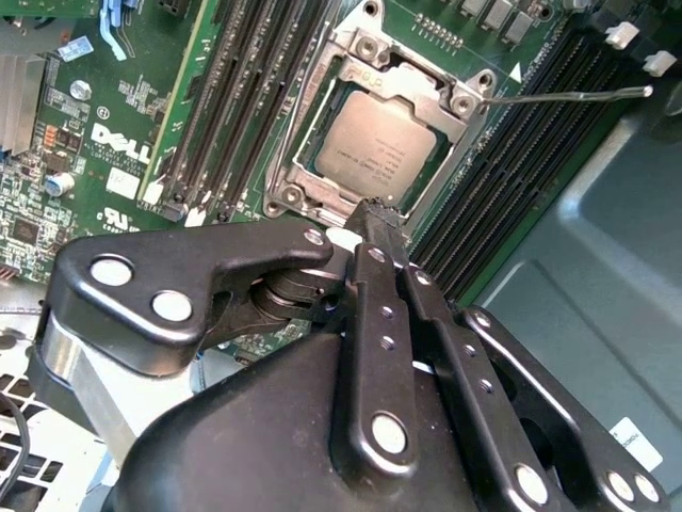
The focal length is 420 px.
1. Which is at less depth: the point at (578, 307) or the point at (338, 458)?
point at (338, 458)
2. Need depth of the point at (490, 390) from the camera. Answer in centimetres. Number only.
8.6
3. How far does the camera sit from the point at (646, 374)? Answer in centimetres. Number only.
13.3
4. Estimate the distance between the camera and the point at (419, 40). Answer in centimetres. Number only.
16.9
